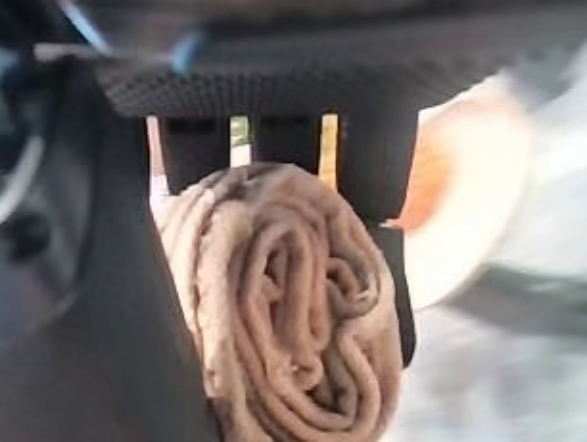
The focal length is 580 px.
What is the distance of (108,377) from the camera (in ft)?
0.229

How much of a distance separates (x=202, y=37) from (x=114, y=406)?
0.046 m

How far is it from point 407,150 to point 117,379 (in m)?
0.072

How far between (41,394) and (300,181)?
0.054 m

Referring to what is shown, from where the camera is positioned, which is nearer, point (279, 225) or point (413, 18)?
point (413, 18)

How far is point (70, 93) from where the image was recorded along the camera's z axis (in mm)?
62

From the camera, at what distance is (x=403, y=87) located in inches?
2.71

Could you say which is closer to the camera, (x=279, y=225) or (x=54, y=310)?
(x=54, y=310)

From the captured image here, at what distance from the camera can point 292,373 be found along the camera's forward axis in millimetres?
92

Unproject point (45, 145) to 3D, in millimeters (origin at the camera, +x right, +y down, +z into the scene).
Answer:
(-26, -8, 59)

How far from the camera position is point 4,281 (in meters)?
0.059

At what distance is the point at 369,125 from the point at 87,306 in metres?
0.064

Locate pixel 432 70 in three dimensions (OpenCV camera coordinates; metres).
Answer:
(0.014, -0.016, 0.065)

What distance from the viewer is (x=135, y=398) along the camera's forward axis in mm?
74

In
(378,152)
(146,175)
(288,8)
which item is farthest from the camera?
(378,152)

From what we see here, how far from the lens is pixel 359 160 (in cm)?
11.5

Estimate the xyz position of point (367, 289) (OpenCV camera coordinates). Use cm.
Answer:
(1.2, 1.2, 10.0)

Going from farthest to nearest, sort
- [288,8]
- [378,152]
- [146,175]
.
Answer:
[378,152] → [146,175] → [288,8]

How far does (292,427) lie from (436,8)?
0.062 meters

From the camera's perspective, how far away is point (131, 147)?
0.234ft

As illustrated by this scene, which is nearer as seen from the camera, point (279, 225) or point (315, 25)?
point (315, 25)

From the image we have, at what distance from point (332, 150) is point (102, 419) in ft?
0.252

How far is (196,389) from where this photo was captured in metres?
0.084
